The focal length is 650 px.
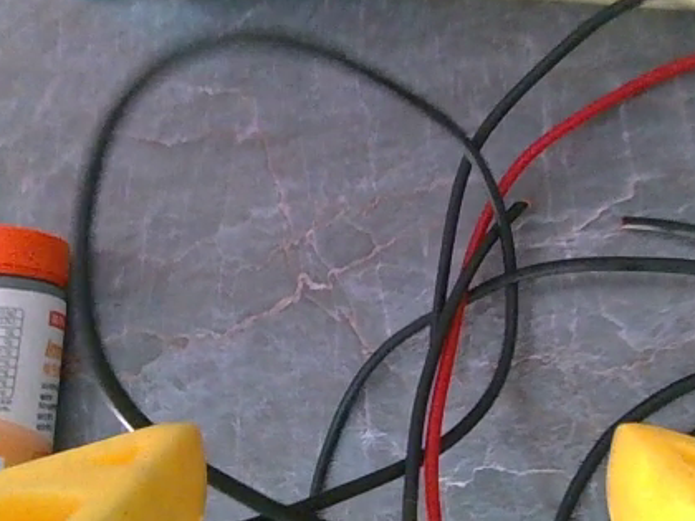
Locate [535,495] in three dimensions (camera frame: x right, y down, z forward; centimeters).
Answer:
(4.5, 5.6, 15.5)

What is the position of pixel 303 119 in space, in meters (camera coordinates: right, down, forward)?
(-0.015, -0.049, 0.226)

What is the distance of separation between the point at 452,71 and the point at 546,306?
7.8 centimetres

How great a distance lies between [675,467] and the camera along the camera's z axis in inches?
2.92

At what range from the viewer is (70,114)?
321mm

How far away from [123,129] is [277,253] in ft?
0.382

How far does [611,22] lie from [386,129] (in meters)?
0.074

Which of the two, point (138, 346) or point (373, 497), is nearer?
point (373, 497)

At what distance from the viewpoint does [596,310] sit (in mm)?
154

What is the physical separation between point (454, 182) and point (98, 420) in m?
0.167

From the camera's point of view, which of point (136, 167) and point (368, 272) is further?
point (136, 167)

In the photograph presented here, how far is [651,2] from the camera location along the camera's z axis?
0.154 metres

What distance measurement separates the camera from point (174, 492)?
0.087 meters

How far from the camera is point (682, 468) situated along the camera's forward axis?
0.074 m

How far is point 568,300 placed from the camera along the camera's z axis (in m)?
0.159

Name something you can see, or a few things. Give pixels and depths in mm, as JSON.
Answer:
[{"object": "marbled tabletop", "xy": [285, 232], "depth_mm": 221}]

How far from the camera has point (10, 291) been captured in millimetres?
251

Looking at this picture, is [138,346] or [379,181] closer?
[379,181]
